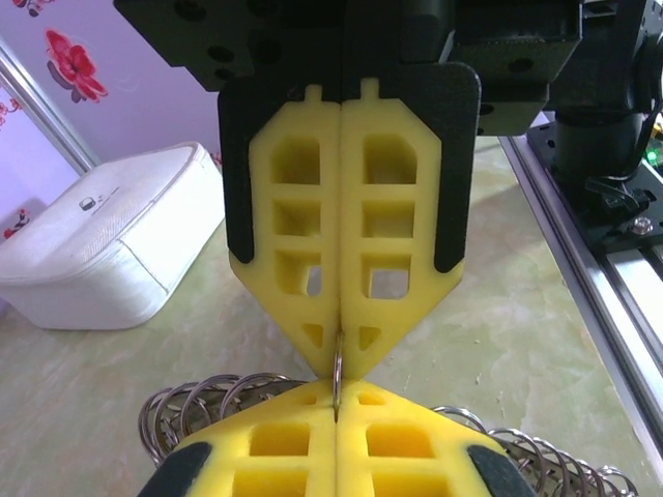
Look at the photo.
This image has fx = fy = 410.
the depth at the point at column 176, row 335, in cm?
41.1
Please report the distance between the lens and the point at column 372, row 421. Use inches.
2.8
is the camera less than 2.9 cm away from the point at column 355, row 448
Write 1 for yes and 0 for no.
0
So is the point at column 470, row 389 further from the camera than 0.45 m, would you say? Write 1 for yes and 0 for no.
0
